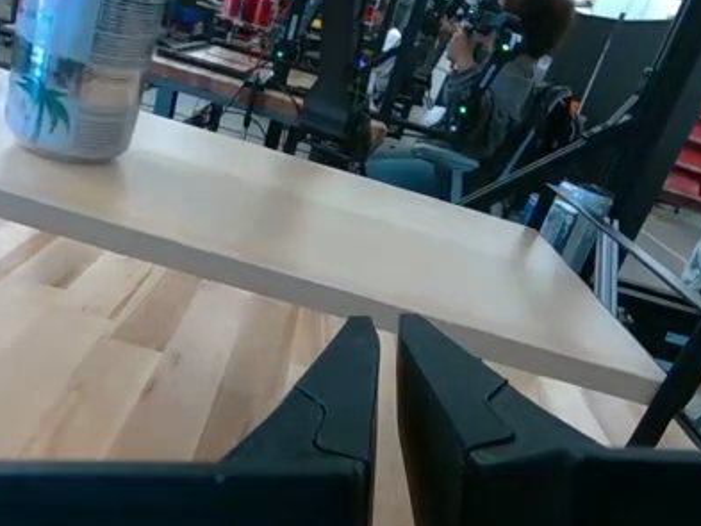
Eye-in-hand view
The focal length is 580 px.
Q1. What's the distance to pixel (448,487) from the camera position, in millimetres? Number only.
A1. 70

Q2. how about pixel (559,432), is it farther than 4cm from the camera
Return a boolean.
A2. True

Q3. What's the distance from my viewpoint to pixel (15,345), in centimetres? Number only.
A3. 36.2

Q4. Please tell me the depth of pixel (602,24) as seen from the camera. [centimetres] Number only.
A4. 428.7

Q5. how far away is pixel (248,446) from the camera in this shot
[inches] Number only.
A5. 2.4

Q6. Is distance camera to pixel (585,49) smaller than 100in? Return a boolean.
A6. False

